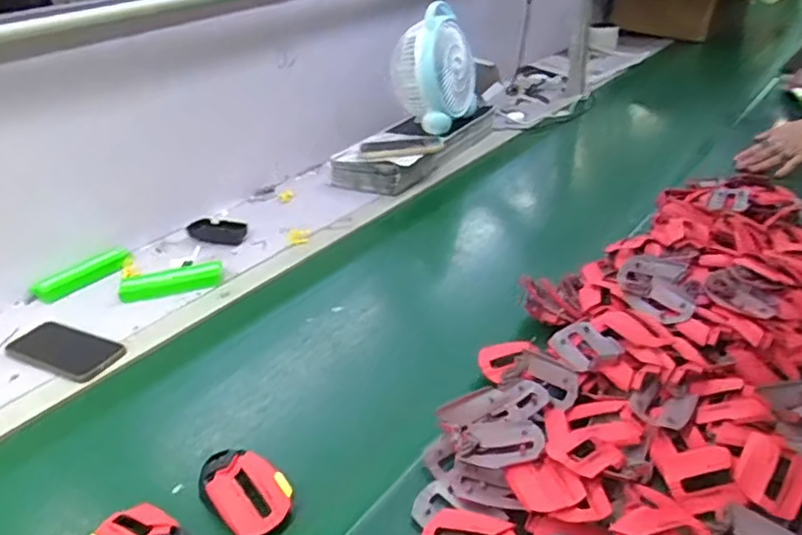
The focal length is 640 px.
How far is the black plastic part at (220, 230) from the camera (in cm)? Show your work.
Opposite edges: (185, 228), (247, 234)
True size parallel to the image plane ≈ 11.1 cm
Size in pixels = √((247 − 185)² + (234 − 228)²) = 62 px
Distance from the camera = focal length × true size ÷ size in pixels = 640 × 11.1 ÷ 62 = 114.6 cm
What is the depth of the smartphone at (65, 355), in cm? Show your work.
Opposite edges: (4, 349), (126, 352)
True size parallel to the image plane ≈ 16.2 cm
Size in pixels = √((126 − 4)² + (352 − 349)²) = 122 px
Distance from the camera = focal length × true size ÷ size in pixels = 640 × 16.2 ÷ 122 = 85.0 cm
